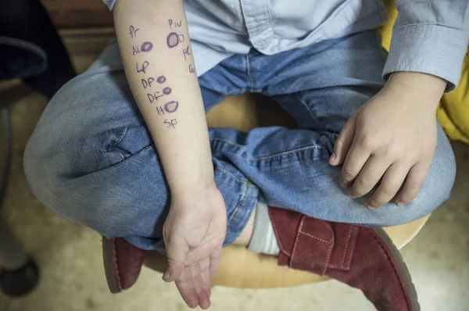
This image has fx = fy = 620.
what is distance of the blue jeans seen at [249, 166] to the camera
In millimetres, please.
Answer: 649 millimetres
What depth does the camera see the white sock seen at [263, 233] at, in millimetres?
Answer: 665 millimetres
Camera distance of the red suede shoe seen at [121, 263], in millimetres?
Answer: 689 millimetres
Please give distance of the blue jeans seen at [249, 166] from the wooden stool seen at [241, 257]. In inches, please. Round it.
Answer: 4 inches
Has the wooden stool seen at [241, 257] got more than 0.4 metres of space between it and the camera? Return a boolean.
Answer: true
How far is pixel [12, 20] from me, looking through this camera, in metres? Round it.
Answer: 0.74 metres
